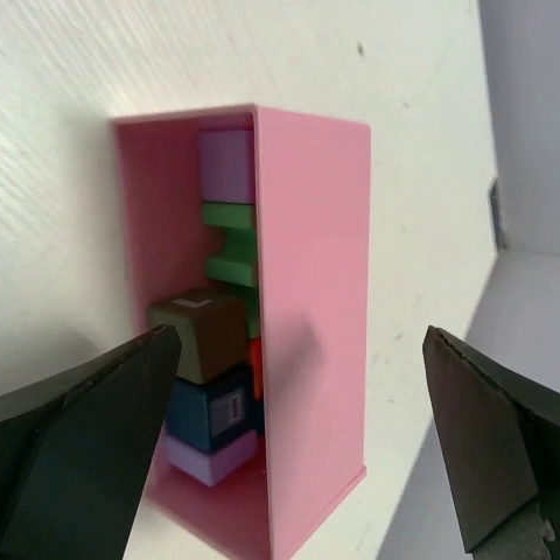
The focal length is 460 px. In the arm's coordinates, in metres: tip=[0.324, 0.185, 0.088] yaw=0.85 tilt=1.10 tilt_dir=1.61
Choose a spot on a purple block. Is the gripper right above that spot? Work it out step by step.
Purple block: pixel (209, 469)
Spot straight below the gripper: (281, 332)
Gap right in the image ≈ 0.000 m
Gap up in the image ≈ -0.070 m
Image right, in the arm's axes = (cos(yaw), sin(yaw)) = (cos(0.85), sin(0.85)) = (0.660, 0.751)
Image up, in the arm's axes = (-sin(yaw), cos(yaw)) = (-0.751, 0.660)
Move = gap right × image right + gap up × image up = 0.000 × (0.660, 0.751) + (-0.070) × (-0.751, 0.660) = (0.053, -0.046) m
Target = tip + move = (0.324, 0.185) + (0.053, -0.046) = (0.377, 0.139) m
Length of the move = √(0.053² + (-0.046)²) = 0.070 m
Lined up (within 0.02 m)? 0.070 ≥ 0.02, so no
